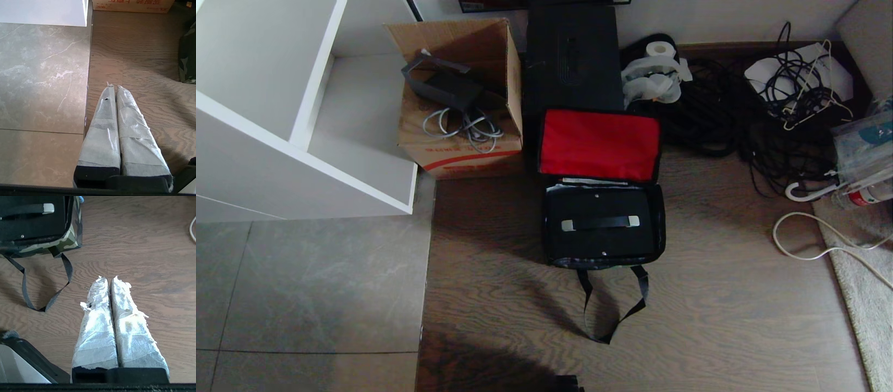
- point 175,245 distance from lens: 25.1 inches
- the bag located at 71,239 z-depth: 21.0 inches
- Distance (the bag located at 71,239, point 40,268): 7.7 inches
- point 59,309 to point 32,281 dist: 5.9 inches
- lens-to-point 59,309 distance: 25.1 inches
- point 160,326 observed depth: 24.0 inches
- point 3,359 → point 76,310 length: 11.8 inches
